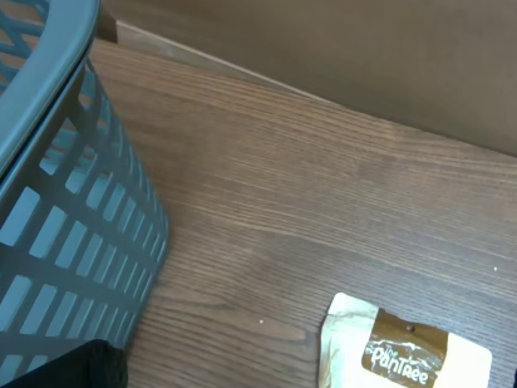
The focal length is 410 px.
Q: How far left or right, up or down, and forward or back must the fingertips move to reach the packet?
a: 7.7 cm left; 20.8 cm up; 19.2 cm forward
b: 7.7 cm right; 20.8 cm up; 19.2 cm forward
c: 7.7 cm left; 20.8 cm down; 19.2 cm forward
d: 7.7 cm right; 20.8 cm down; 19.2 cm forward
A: d
